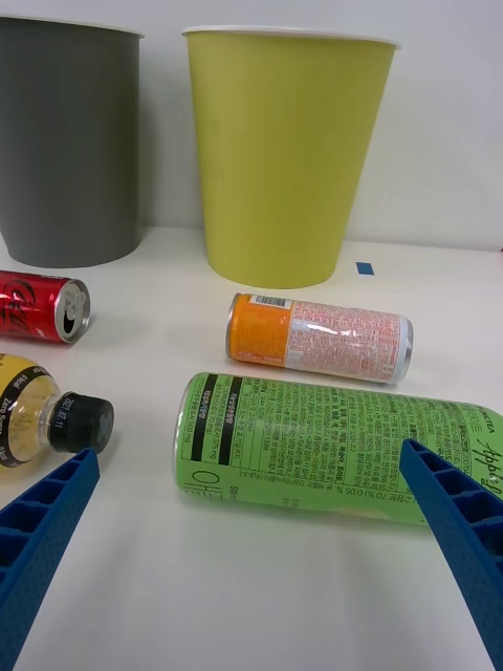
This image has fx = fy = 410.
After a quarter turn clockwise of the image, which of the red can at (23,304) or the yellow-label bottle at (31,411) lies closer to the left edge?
the yellow-label bottle

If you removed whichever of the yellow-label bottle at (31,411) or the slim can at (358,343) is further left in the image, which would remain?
the slim can

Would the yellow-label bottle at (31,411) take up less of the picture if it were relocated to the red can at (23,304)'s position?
yes

